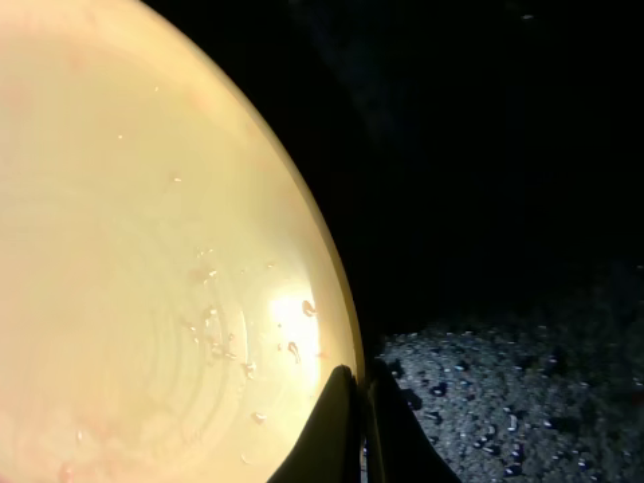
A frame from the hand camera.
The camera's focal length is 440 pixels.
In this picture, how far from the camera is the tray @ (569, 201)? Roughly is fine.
0.09 m

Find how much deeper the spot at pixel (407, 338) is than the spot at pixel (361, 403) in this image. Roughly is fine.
0.02 m

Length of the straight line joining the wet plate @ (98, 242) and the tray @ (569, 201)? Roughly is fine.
0.13 m

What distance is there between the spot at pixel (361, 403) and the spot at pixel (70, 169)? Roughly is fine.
0.11 m

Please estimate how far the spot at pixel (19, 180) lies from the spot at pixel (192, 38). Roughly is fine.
0.08 m

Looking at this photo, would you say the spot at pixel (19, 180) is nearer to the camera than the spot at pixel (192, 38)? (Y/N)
N

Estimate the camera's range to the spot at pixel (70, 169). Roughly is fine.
0.13 m

